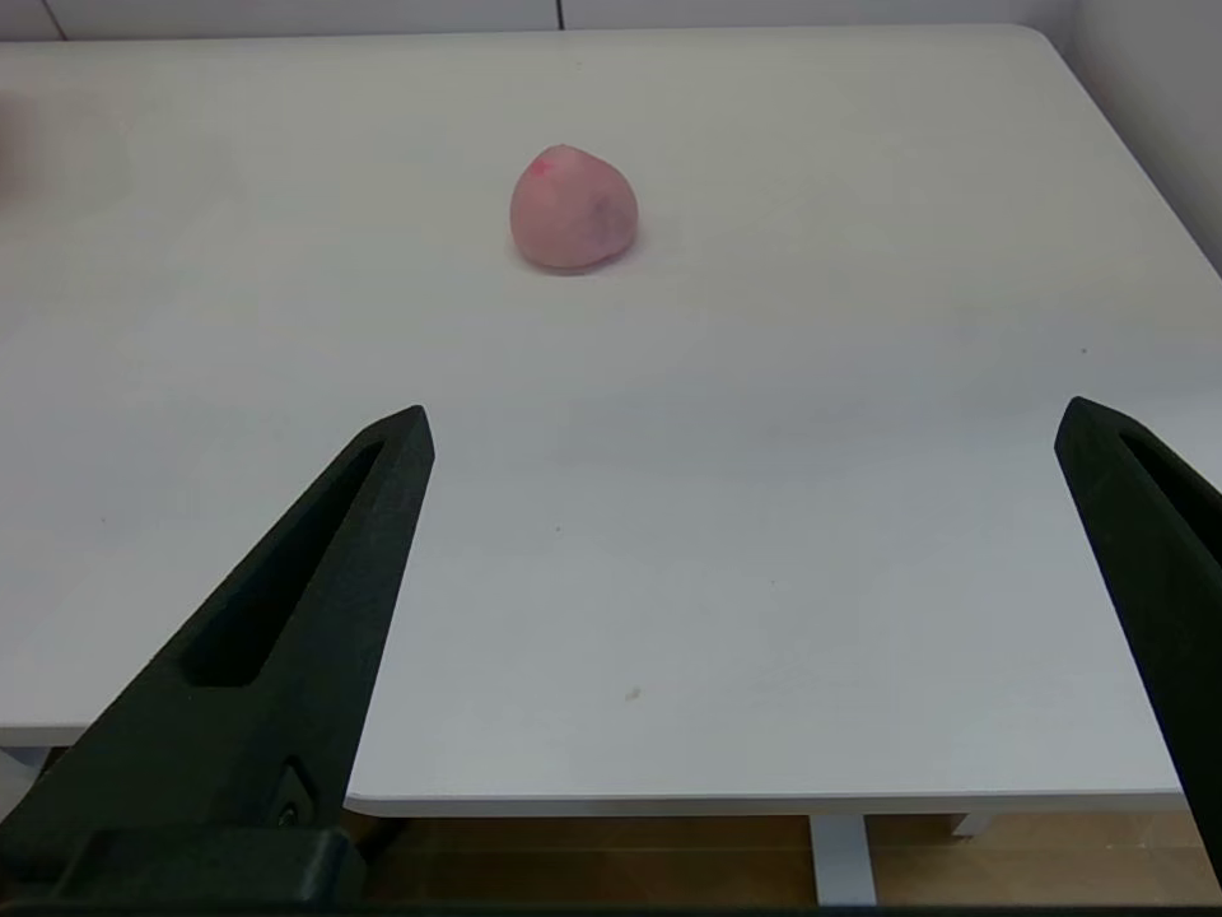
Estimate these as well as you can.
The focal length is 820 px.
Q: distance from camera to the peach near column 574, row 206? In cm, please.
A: about 40.3 centimeters
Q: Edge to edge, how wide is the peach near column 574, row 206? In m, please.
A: about 0.065 meters
